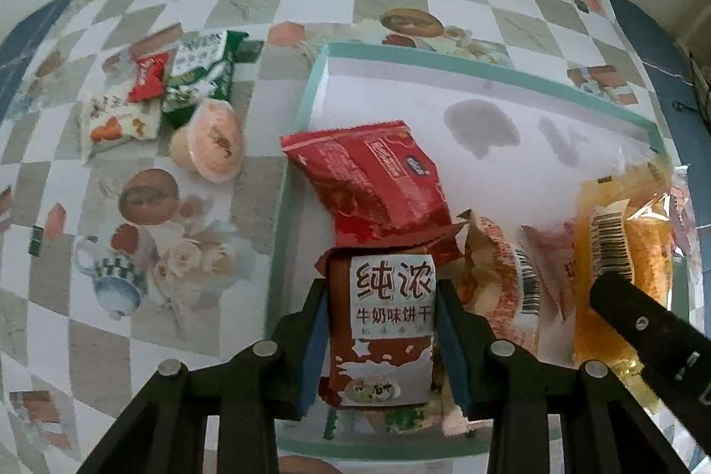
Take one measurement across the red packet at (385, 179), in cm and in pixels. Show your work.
Real size: about 6.0 cm
Opposite edges: (322, 203), (433, 162)
Apparent size = sqrt((433 - 322)^2 + (203 - 162)^2) = 118 px
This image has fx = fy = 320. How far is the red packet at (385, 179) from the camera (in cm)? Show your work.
Distance = focal length * real size / apparent size = 320 * 6.0 / 118 = 16.3 cm
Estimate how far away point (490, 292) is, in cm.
12.8
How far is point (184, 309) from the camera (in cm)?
15.6
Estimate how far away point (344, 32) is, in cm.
22.9
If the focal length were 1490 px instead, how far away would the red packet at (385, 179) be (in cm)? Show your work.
Distance = focal length * real size / apparent size = 1490 * 6.0 / 118 = 75.8 cm
